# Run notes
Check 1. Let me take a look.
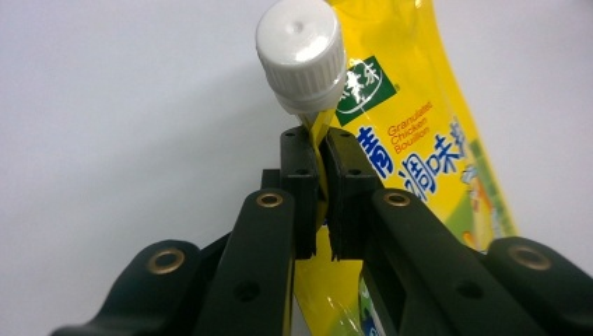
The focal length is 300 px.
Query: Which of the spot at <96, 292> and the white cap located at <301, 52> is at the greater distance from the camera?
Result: the spot at <96, 292>
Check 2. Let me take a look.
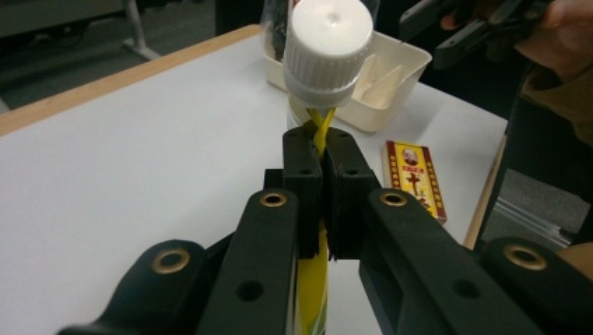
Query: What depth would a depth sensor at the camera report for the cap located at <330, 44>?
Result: 8.4 cm
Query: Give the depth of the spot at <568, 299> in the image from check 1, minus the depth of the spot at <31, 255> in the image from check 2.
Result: -21.7 cm
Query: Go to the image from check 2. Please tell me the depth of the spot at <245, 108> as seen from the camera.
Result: 46.3 cm
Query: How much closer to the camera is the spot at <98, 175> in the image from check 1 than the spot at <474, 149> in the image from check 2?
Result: 29.0 cm
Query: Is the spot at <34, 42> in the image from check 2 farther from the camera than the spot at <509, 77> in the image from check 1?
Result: yep
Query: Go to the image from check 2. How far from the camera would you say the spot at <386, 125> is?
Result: 47.5 cm
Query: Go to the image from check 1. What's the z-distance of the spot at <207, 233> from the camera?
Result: 16.9 cm
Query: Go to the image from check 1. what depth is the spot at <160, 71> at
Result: 20.2 cm
